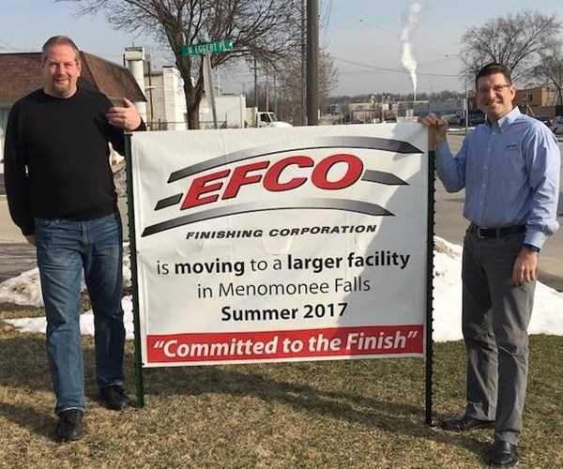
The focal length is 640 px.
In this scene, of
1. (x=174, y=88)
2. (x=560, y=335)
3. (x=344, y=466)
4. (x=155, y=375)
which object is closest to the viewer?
(x=344, y=466)

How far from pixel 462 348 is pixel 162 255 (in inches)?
104

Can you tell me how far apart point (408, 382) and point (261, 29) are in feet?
41.3

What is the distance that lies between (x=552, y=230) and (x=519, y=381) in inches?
30.7

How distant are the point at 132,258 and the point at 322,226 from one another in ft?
3.52

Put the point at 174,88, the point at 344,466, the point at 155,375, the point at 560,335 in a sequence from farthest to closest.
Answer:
the point at 174,88 → the point at 560,335 → the point at 155,375 → the point at 344,466

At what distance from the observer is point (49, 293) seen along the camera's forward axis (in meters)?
3.53

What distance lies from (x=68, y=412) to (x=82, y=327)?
2.05m

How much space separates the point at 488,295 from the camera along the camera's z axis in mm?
3469

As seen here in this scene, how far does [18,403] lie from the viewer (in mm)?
3998

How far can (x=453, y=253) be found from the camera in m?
7.29

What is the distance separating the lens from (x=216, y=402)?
403 cm

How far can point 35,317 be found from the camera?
5895 millimetres

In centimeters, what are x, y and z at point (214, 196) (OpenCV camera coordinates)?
(-37, -21, 353)

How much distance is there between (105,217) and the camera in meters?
3.63

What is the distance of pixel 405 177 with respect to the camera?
3529mm

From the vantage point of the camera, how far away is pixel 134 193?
3.55 meters

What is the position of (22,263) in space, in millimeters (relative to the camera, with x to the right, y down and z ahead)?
(-3477, 385, 8609)

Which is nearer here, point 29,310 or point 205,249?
point 205,249

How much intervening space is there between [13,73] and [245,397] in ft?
64.7

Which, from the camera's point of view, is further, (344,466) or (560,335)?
(560,335)

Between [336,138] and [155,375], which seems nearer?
[336,138]

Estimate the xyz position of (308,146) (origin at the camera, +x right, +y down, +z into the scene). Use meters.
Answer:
(0.15, -0.48, 3.49)
